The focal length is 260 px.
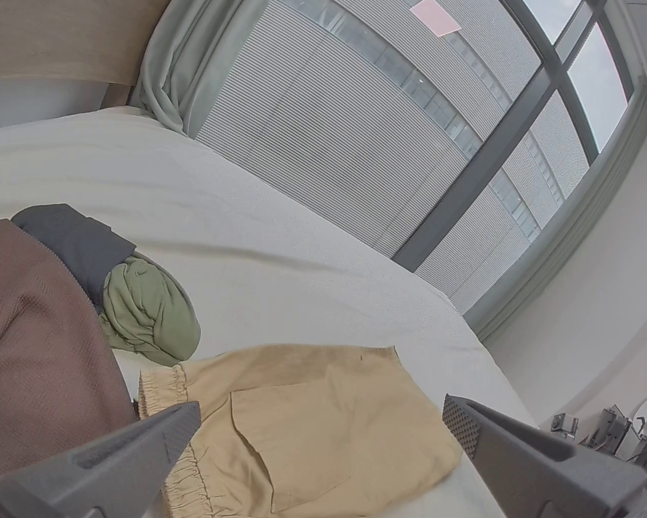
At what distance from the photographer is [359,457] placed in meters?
0.239

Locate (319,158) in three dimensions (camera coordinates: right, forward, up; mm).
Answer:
(-18, 1207, 481)

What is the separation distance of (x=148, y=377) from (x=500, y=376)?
50.53 inches

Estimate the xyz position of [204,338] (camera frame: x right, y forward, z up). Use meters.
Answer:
(-0.143, 0.288, -0.095)

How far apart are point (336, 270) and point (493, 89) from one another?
1412 millimetres

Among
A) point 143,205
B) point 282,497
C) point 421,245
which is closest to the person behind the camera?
point 282,497

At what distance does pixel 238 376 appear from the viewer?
211 mm

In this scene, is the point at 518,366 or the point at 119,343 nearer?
the point at 119,343

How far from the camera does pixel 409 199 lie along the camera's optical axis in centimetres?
142.5

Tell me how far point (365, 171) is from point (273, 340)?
112.5 cm

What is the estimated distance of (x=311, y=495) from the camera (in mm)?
169

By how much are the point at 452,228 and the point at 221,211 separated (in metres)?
1.308

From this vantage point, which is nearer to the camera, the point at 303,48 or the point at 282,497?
the point at 282,497

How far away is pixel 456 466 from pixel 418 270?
1255 millimetres

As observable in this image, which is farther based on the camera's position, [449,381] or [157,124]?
[157,124]

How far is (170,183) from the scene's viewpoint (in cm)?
52.7

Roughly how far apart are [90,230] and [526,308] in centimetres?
236.3

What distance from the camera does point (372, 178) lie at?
4.320ft

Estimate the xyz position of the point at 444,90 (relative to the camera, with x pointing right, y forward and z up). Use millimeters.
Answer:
(620, 1135, 862)

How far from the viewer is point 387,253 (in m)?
1.578

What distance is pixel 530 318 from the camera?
163.6 centimetres

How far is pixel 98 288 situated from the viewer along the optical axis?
20.2cm

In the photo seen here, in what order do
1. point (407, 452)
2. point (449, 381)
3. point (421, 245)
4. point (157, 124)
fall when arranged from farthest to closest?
point (421, 245) > point (157, 124) > point (449, 381) > point (407, 452)
